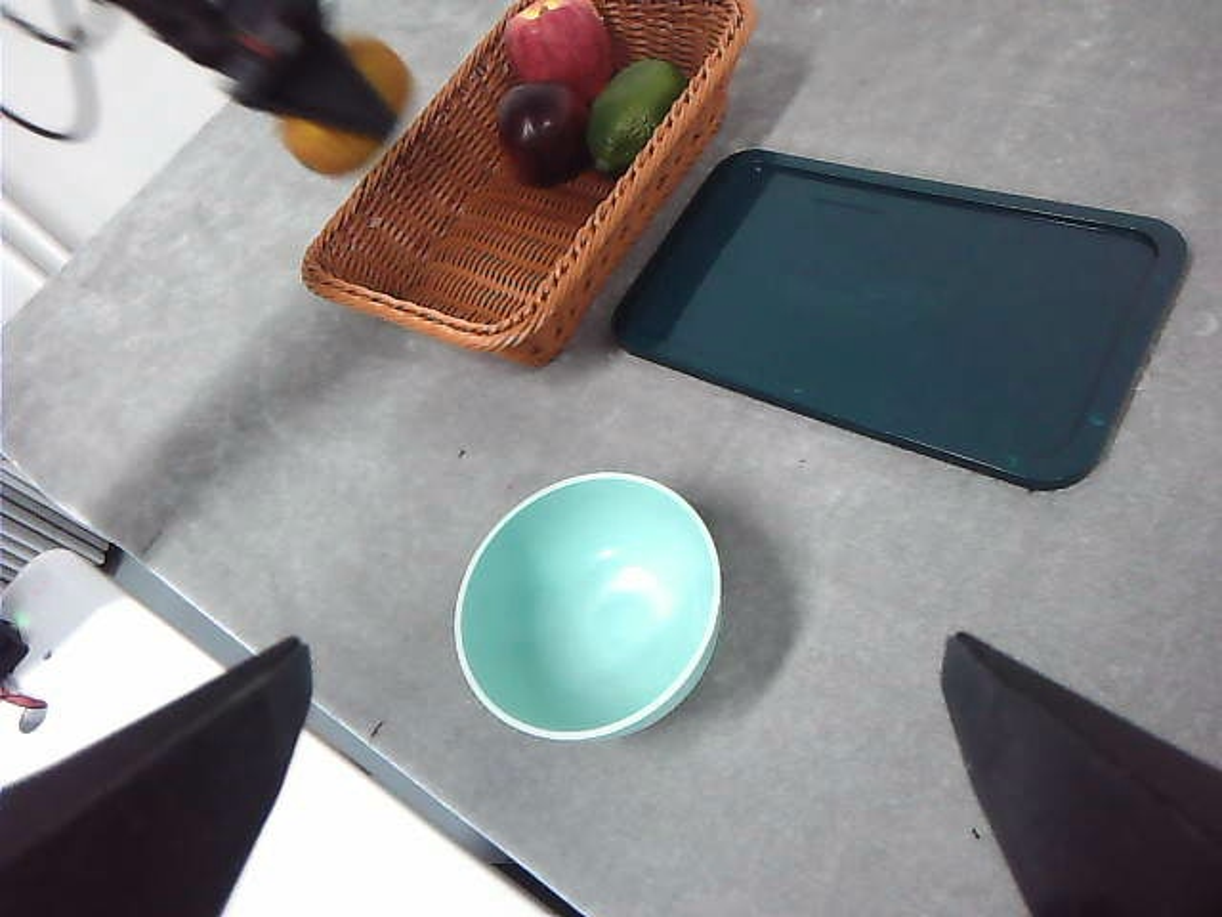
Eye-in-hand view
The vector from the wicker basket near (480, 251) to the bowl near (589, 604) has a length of twenty-seven centimetres.
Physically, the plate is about twenty-seven centimetres in length.
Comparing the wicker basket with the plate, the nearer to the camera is the plate.
